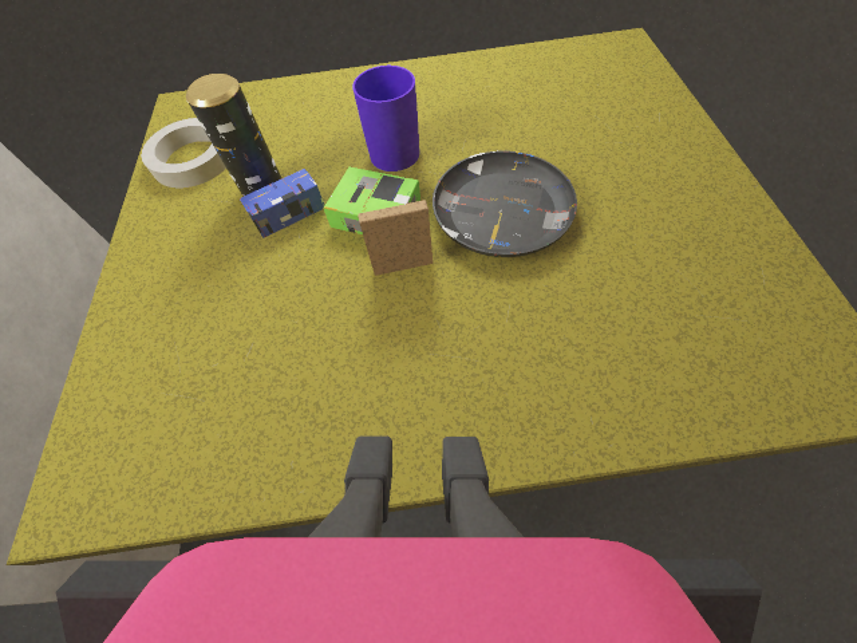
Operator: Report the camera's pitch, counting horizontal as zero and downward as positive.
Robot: approximately 60 degrees
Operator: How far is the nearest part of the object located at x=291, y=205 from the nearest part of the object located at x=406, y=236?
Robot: approximately 11.2 cm
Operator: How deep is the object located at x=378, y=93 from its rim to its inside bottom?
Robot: approximately 9.0 cm
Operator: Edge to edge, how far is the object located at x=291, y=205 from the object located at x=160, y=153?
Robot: approximately 10.4 cm
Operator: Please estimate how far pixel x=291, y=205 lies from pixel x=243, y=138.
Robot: approximately 8.1 cm
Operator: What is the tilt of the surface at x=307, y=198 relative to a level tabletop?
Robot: approximately 89 degrees
